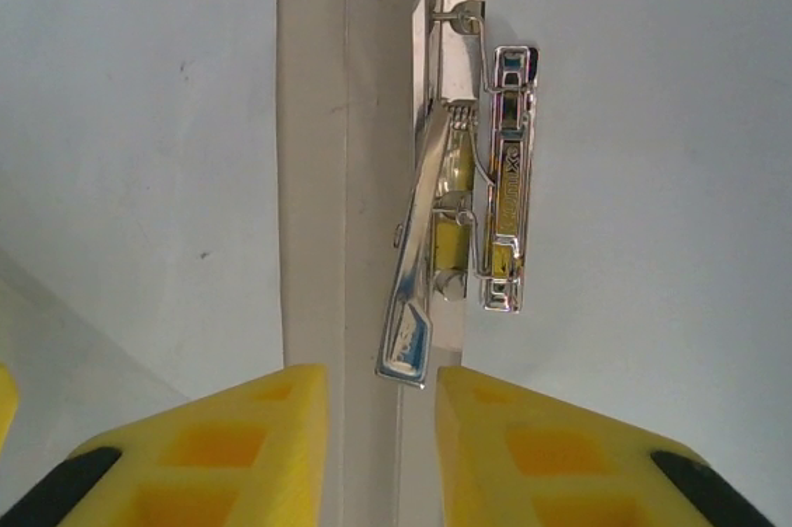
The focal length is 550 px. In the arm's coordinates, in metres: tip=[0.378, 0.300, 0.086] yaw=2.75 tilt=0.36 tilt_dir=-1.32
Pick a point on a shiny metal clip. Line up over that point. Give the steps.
Shiny metal clip: at (506, 181)
Where the gripper would land: (429, 276)
Offset right in the picture ≈ 0.019 m
Offset up in the picture ≈ 0.027 m
Picture right, in the arm's axes = (cos(yaw), sin(yaw)) = (cos(2.75), sin(2.75)) = (-0.924, 0.382)
Picture up, in the arm's axes = (-sin(yaw), cos(yaw)) = (-0.382, -0.924)
Move = offset right × picture right + offset up × picture up = 0.019 × (-0.924, 0.382) + 0.027 × (-0.382, -0.924) = (-0.028, -0.018) m
New position = tip + move = (0.378, 0.300) + (-0.028, -0.018) = (0.350, 0.282) m
Distance to move = √((-0.028)² + (-0.018)²) = 0.033 m
Lined up before the move (within 0.02 m)? 0.033 ≥ 0.02, so no
